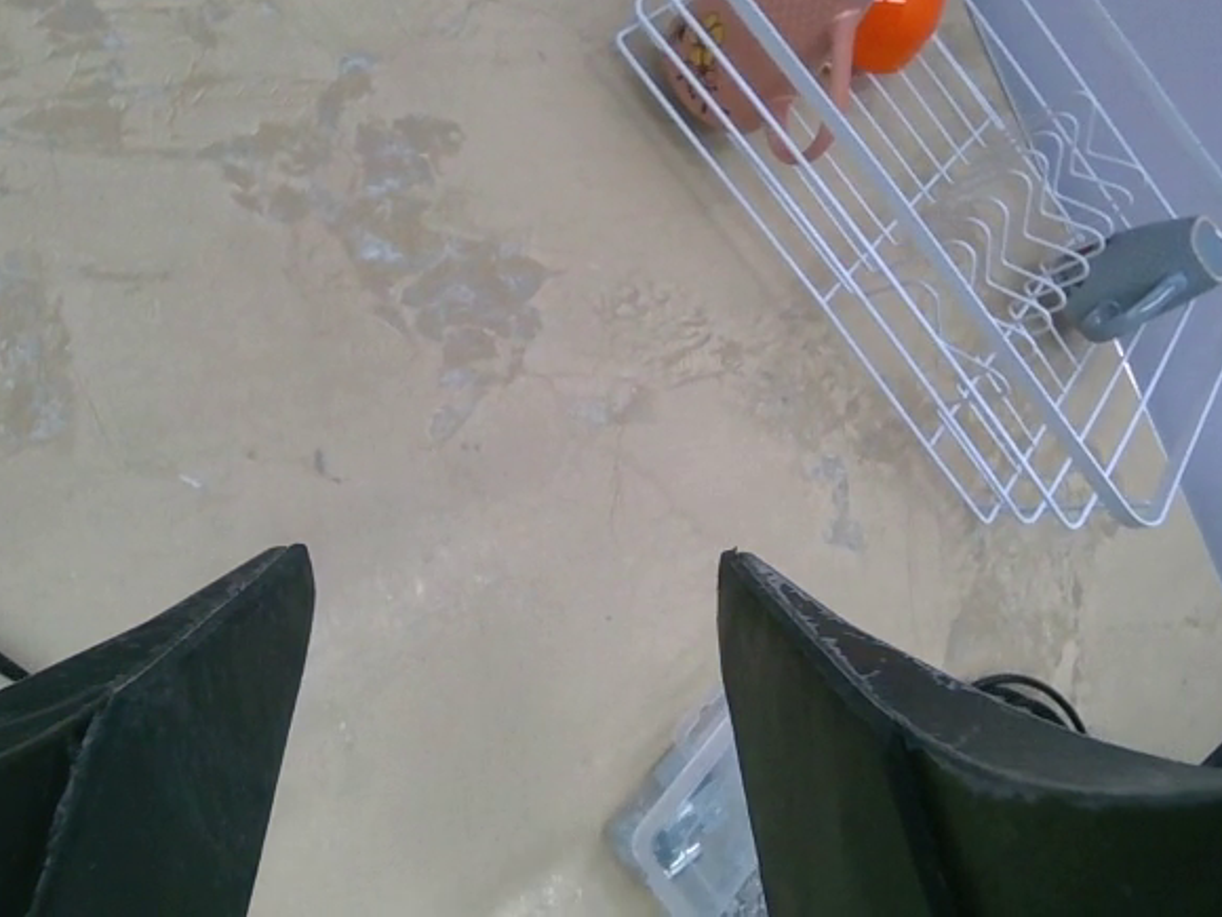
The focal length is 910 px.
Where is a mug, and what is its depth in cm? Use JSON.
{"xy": [1161, 262], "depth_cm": 58.4}
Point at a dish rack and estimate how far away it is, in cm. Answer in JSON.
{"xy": [1014, 148], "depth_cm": 71.4}
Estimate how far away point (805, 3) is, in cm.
44.6
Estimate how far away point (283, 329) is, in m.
0.40
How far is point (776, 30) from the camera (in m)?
0.43
